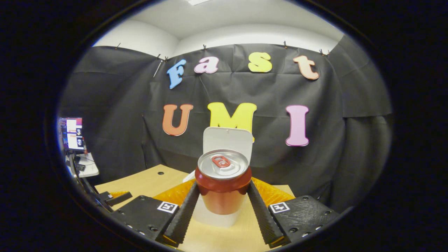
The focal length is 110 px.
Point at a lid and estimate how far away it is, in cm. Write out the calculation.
Location: (229, 138)
Endpoints: (203, 140), (252, 147)
Apparent size = √((252 - 203)² + (147 - 140)²) = 49 px
True size ≈ 19.5 cm
Depth = focal length × true size / apparent size = 110 × 19.5 / 49 = 43.8 cm
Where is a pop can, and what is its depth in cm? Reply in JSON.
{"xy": [223, 172], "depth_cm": 10.6}
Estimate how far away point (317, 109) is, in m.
0.558
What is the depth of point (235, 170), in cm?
10.9
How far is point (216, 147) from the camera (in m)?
0.442
